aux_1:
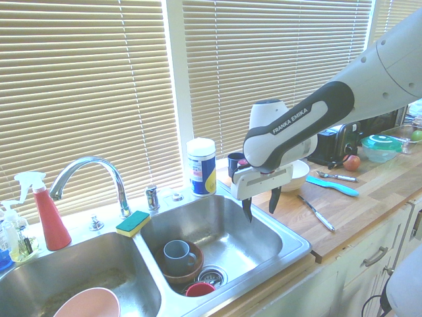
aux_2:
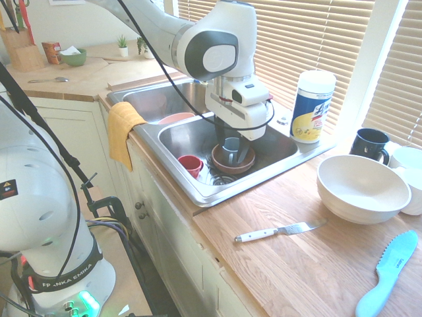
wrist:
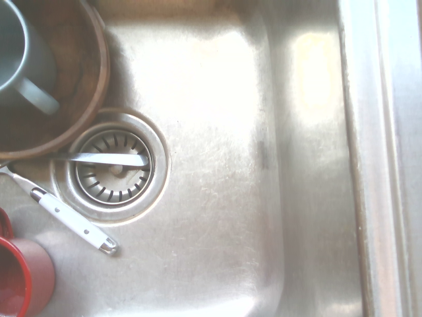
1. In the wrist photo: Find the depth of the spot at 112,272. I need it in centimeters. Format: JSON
{"result_cm": 20.4}
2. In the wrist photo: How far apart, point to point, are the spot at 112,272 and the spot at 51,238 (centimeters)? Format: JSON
{"result_cm": 3.5}
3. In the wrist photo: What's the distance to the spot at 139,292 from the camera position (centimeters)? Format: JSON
{"result_cm": 20.4}
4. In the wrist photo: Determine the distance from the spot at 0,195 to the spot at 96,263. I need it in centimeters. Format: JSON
{"result_cm": 6.0}
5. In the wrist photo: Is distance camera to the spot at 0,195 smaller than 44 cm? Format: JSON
{"result": true}
